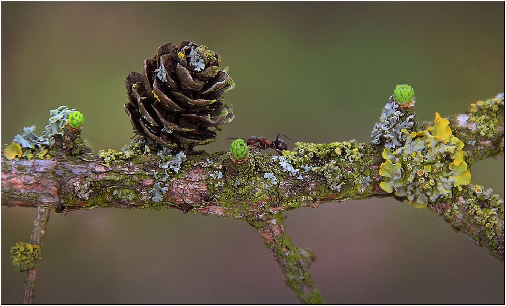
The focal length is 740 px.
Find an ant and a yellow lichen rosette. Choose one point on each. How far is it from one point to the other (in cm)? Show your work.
Ant: at (267, 143), depth ~ 15.9 cm
Yellow lichen rosette: at (426, 165), depth ~ 14.4 cm
Difference across the image ~ 3.1 cm
Depth difference = 15.9 - 14.4 = 1.5 cm
Straight-line distance = sqrt(difference across the image**2 + depth difference**2) = sqrt(3.1**2 + 1.5**2) = 3.4 cm
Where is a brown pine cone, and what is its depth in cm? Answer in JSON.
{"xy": [179, 96], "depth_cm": 13.8}
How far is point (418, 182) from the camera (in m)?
0.14
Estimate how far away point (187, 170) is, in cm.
14.3
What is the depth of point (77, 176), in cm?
14.0
